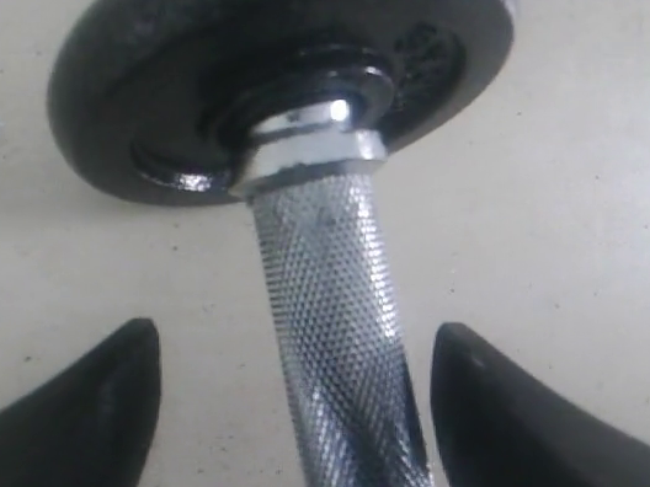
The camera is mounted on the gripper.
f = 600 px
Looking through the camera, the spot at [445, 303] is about 19.7 cm away.
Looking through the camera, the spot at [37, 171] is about 15.3 cm away.
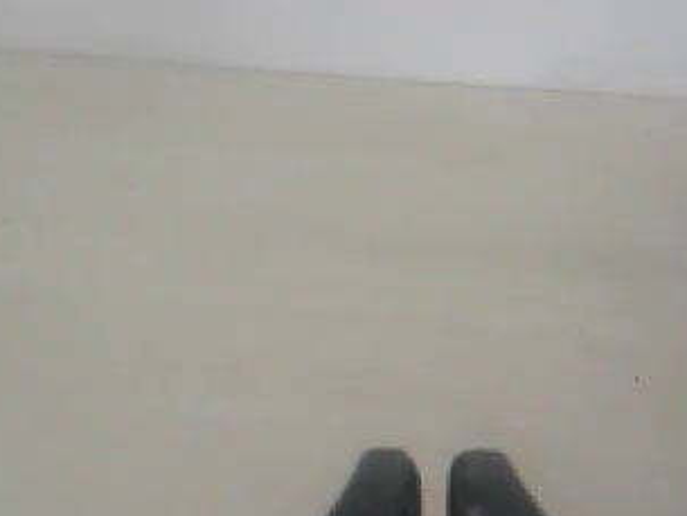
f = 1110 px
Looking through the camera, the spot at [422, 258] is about 50.6 cm away.
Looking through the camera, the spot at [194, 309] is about 47.5 cm away.
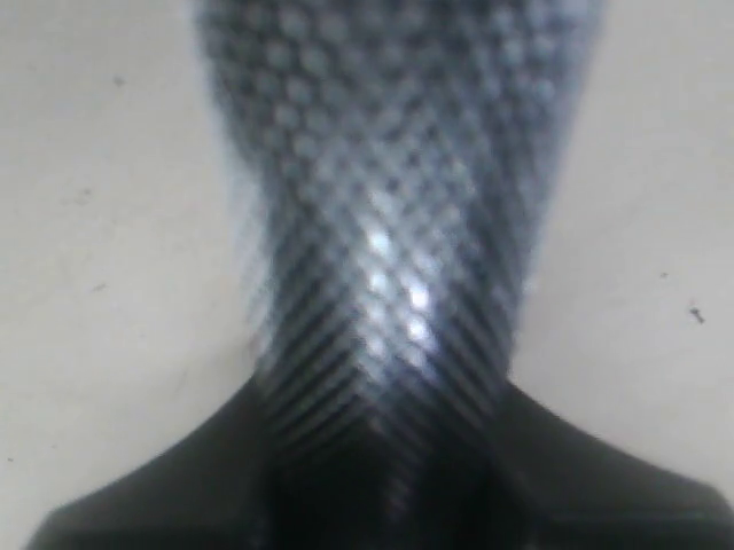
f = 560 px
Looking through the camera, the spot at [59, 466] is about 14.2 cm away.
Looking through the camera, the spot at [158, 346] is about 11.4 cm away.
